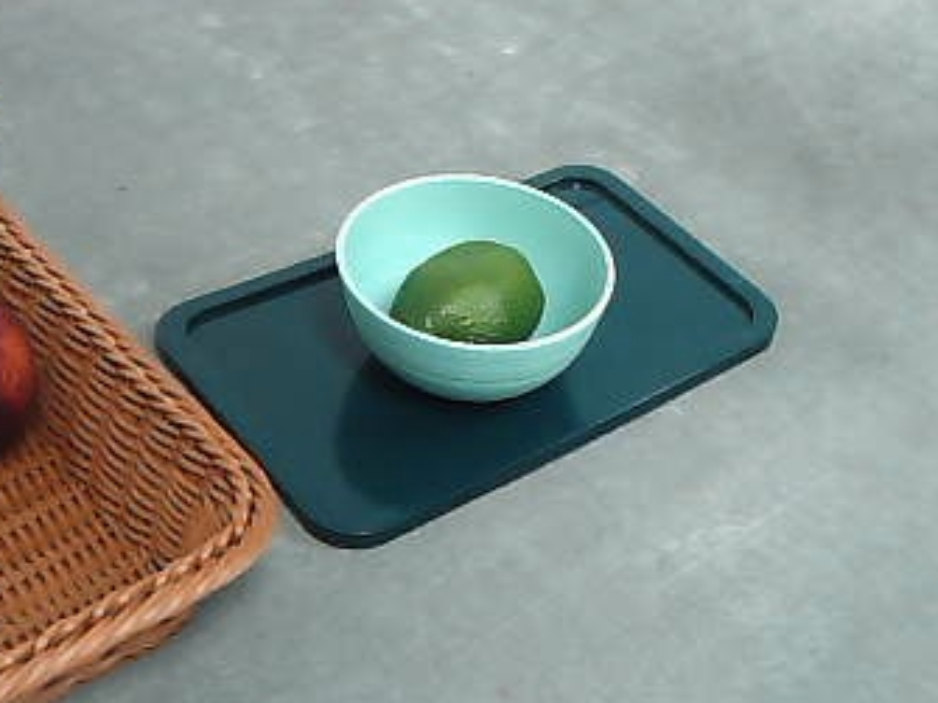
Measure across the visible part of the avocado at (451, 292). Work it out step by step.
Actual size ≈ 6.3 cm
Opposite edges: (399, 292), (541, 292)
Size in pixels = 541 − 399 = 142 px
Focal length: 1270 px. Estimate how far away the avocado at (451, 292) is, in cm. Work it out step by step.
Distance = focal length × actual size ÷ size in pixels = 1270 × 6.3 ÷ 142 = 56.3 cm
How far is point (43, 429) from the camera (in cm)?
50.8
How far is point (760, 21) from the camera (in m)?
0.85
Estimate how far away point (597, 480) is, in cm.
55.0
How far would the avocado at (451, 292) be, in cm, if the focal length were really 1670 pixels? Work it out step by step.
Distance = focal length × actual size ÷ size in pixels = 1670 × 6.3 ÷ 142 = 74.1 cm
